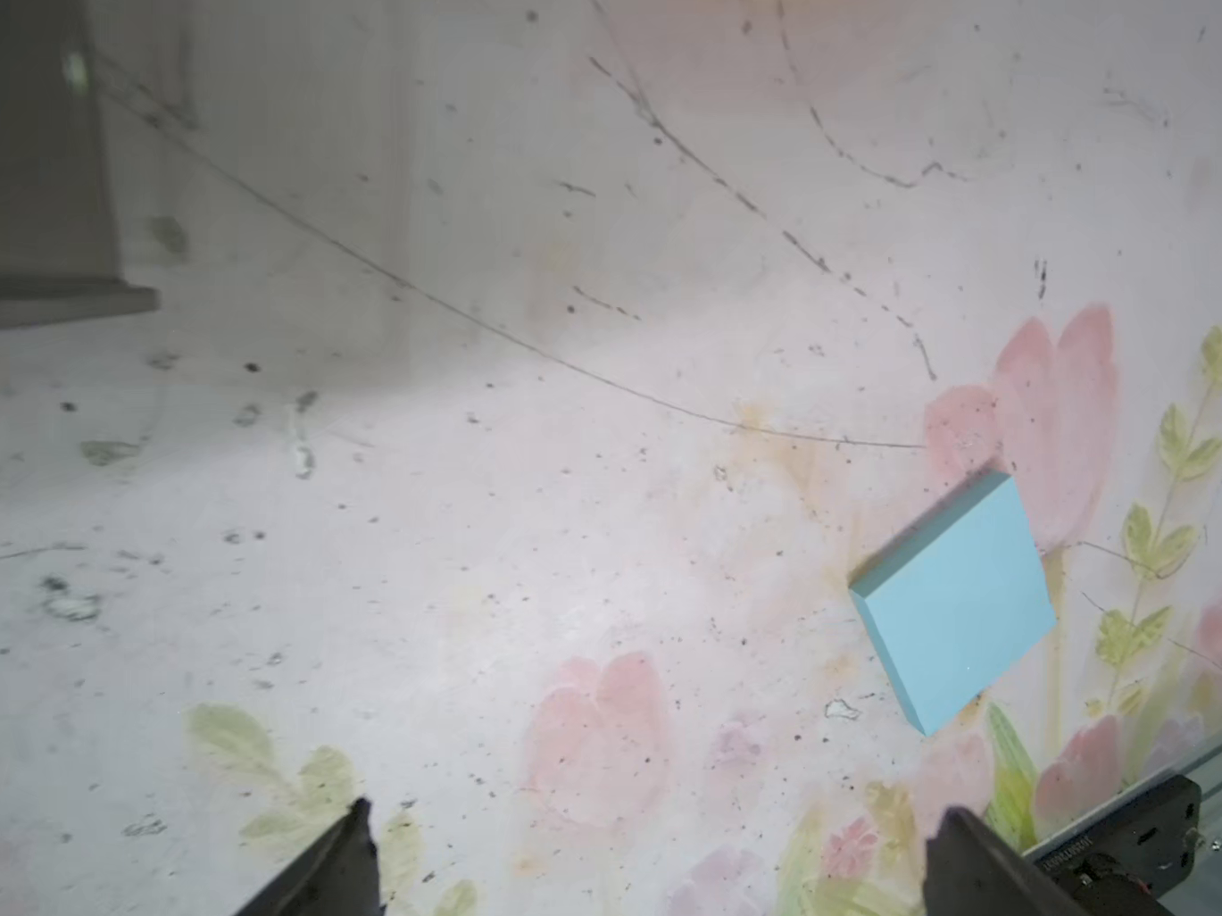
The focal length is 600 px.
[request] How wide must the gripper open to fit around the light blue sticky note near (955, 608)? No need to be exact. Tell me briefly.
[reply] About 8 cm, judging by the image.
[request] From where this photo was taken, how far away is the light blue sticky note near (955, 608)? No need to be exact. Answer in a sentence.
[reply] Its depth is about 24 cm.
